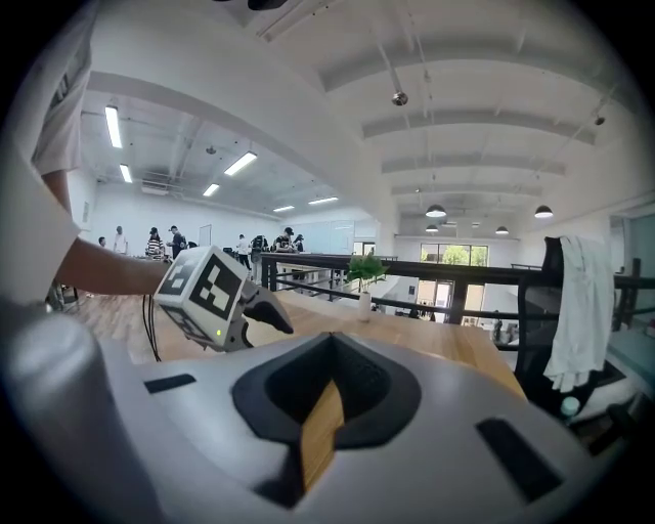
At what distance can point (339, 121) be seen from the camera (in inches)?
86.89

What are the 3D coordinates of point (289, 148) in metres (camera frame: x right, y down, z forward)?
(-0.486, -1.196, 1.474)

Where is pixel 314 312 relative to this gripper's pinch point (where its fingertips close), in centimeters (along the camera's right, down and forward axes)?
(-8.0, 21.3, 60.2)

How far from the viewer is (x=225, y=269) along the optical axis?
5.68 inches

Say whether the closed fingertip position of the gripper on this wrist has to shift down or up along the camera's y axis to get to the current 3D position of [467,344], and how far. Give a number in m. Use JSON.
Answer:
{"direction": "down", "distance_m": 0.255}

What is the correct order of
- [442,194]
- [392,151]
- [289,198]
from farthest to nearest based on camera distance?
[289,198], [442,194], [392,151]

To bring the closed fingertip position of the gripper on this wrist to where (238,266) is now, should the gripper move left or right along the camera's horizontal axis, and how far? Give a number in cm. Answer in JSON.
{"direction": "left", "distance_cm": 10.1}

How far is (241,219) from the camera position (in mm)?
5237

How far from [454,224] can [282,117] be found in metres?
6.376

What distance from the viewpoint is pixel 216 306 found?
12.7 centimetres

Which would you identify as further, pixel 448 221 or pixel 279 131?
pixel 448 221

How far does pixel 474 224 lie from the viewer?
4502mm

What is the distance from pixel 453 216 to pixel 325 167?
5.460 meters

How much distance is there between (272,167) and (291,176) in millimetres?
708

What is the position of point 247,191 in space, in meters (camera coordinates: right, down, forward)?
(-3.285, -2.491, 5.220)

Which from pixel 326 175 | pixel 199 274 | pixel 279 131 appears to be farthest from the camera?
pixel 326 175

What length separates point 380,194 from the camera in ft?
13.767

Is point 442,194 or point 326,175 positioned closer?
point 326,175

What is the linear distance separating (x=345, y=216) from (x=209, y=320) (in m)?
5.614

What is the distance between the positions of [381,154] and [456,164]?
2.036 m

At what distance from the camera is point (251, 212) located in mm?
5448

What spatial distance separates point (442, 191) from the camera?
13.663 ft

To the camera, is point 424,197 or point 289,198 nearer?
point 424,197

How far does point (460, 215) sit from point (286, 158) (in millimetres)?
6186

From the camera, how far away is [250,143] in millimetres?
2837

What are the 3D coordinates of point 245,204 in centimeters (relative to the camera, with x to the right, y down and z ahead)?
(-333.7, -200.5, 524.5)

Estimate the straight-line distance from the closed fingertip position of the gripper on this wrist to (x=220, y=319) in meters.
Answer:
0.108
